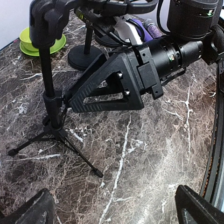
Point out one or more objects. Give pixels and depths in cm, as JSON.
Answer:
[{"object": "table", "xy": [115, 210], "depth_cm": 26.3}, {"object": "pole", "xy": [49, 98], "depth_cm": 18.7}]

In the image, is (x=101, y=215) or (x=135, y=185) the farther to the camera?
(x=135, y=185)

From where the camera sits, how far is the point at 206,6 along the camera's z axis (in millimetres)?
119

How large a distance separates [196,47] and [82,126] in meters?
0.27

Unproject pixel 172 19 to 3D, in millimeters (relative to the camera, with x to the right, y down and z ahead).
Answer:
(71, -108, 157)

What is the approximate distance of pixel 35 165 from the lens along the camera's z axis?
27.5cm

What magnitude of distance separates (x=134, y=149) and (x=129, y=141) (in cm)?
2.1

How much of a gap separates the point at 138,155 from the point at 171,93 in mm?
225

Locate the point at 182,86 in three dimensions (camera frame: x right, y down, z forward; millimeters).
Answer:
(229, -83, 484)

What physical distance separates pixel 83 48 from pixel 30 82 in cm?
18.5

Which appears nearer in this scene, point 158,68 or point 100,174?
point 158,68

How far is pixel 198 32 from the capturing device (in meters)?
0.15

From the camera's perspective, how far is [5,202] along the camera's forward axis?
22.2 cm

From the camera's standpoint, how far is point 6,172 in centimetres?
25.2

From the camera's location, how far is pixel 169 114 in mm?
409

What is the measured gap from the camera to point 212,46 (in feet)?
0.62

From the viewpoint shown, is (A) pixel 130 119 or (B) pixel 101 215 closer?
(B) pixel 101 215

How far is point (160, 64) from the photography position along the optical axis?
185 mm
